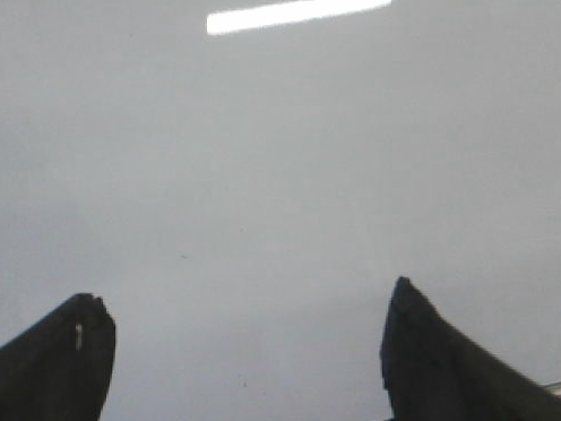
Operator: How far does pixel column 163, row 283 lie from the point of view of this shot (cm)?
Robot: 42 centimeters.
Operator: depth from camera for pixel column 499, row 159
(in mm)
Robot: Looks like 437 millimeters.
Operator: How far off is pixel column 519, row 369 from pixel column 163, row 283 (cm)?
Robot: approx 31 centimeters
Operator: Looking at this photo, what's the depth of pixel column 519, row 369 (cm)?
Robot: Estimated at 49 centimeters.
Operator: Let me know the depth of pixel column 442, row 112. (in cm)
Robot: 42 centimeters or so.
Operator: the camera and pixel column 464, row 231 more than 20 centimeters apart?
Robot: Yes.
